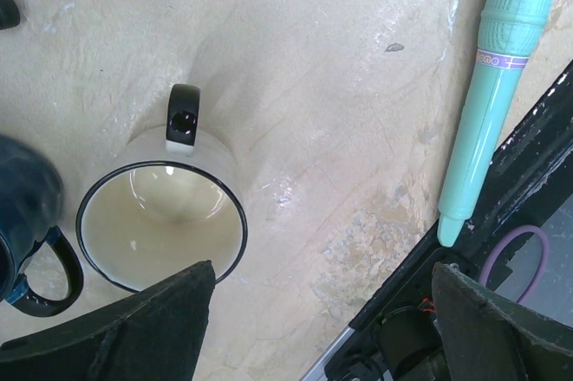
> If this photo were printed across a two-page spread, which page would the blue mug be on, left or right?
left
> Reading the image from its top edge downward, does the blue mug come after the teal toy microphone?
yes
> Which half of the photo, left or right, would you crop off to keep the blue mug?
right
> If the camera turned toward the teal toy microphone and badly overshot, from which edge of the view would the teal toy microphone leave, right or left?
left
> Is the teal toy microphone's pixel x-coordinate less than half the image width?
no
